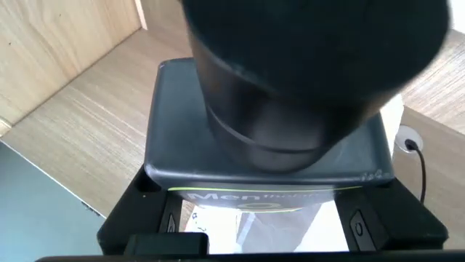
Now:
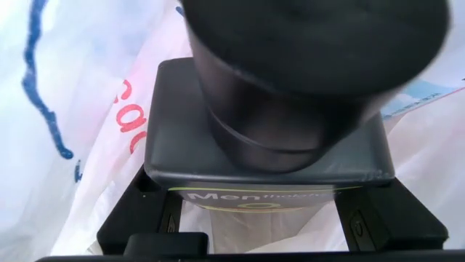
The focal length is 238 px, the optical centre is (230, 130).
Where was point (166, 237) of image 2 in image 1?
on the gripper
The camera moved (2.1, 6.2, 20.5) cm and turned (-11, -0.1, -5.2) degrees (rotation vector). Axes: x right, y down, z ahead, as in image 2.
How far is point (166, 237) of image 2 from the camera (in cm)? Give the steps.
Same point in image 1: it moves with the camera, so can't triangulate
Depth by eye ~ 6.5 cm
